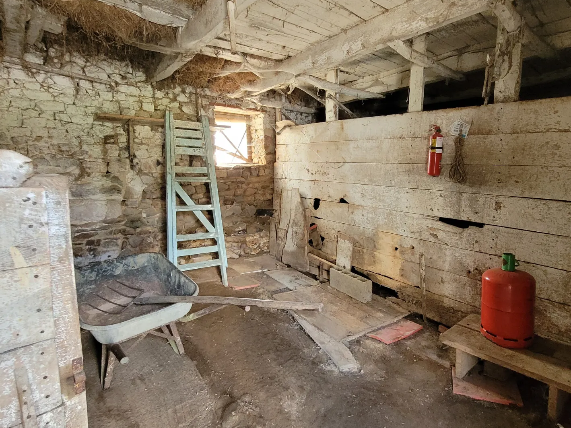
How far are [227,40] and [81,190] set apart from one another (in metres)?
2.43

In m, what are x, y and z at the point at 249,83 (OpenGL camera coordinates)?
(-0.45, 1.77, -4.21)

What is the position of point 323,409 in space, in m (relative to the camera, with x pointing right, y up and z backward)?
(0.28, -1.33, -2.12)

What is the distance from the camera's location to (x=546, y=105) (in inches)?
79.8

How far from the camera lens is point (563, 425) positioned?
177cm

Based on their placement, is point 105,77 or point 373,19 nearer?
point 373,19

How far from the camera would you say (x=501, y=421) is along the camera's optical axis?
1.85m

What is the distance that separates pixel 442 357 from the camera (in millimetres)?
2515

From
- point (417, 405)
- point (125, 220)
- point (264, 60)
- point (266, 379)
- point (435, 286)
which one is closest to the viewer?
point (417, 405)

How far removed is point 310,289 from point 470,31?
10.5ft

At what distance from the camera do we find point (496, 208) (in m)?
2.38

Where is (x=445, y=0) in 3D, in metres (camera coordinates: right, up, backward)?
(1.08, 1.43, -1.90)

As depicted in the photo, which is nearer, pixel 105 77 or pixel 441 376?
pixel 441 376

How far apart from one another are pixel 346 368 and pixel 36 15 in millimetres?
3659

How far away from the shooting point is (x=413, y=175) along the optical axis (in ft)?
9.89

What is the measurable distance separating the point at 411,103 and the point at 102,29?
2976 mm

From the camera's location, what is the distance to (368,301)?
3.49 meters

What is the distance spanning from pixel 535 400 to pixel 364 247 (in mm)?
2070

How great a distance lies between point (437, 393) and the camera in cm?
215

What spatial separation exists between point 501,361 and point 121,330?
2500 mm

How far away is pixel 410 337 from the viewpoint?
2833 millimetres

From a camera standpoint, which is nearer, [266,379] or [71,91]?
[266,379]

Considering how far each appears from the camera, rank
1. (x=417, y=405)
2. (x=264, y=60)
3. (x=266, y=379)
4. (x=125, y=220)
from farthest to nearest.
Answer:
(x=125, y=220), (x=264, y=60), (x=266, y=379), (x=417, y=405)
